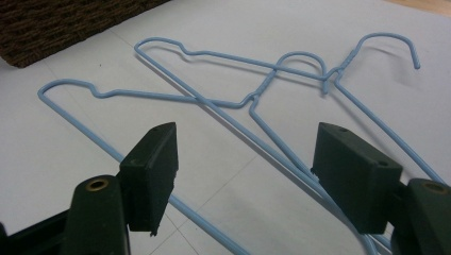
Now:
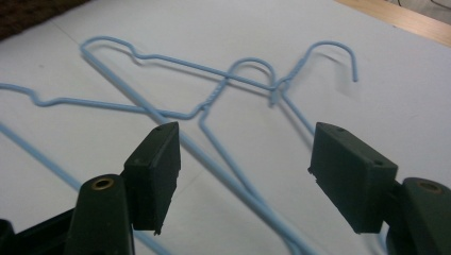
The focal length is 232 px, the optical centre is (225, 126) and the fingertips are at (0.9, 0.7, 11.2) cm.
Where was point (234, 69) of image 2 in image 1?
[282, 62]
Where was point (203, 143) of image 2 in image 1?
[255, 131]
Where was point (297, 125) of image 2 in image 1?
[353, 113]
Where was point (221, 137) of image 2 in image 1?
[273, 125]
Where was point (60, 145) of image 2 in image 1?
[116, 130]
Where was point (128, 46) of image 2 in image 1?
[177, 44]
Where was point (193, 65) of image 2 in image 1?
[241, 59]
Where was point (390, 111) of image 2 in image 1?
out of view
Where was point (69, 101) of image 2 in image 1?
[124, 93]
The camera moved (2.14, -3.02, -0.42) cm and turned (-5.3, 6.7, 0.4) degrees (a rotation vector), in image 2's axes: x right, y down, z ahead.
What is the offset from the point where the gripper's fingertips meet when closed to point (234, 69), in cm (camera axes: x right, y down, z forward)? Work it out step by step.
Match in image 1: (282, 62)
Lens distortion: small
Corrected for the turn = (282, 62) rotated by (5.3, -6.7, -0.4) degrees = (255, 40)
Shift in y = 40 − 69 = -29 px
Pixels from centre = 40 − 126 = -86 px
Depth = (focal length × move down − pixels from centre × move ahead) / shift = (232 × (-3.02) − (-86) × (-0.42)) / (-29) = (-700.64 − 36.12) / (-29) = -736.76 / (-29) = 25.4 cm
Right of the camera = (x − centre x) × depth / focal length = (234 − 225) × 25.4 / 232 = 1.0 cm
Down from the camera = (y − centre y) × depth / focal length = (69 − 126) × 25.4 / 232 = -6.2 cm
Offset = (right, down, depth) − fingertips = (1.0, -6.2, 25.4) − (0.9, 0.7, 11.2) = (0.1, -6.9, 14.2) cm
If I closed now, would that point be between the fingertips? no
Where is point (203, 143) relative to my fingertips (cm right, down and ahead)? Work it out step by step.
Match in image 1: (255, 131)
Lens distortion: small
Corrected for the turn = (255, 131) rotated by (5.3, -6.7, -0.4) degrees = (228, 109)
Shift in y = 109 − 143 = -34 px
Pixels from centre = 109 − 126 = -17 px
Depth = (focal length × move down − pixels from centre × move ahead) / shift = (232 × (-3.02) − (-17) × (-0.42)) / (-34) = (-700.64 − 7.14) / (-34) = -707.78 / (-34) = 20.8 cm
Right of the camera = (x − centre x) × depth / focal length = (203 − 225) × 20.8 / 232 = -2.0 cm
Down from the camera = (y − centre y) × depth / focal length = (143 − 126) × 20.8 / 232 = 1.5 cm
Offset = (right, down, depth) − fingertips = (-2.0, 1.5, 20.8) − (0.9, 0.7, 11.2) = (-2.9, 0.8, 9.6) cm
If I closed now, would that point be between the fingertips? no
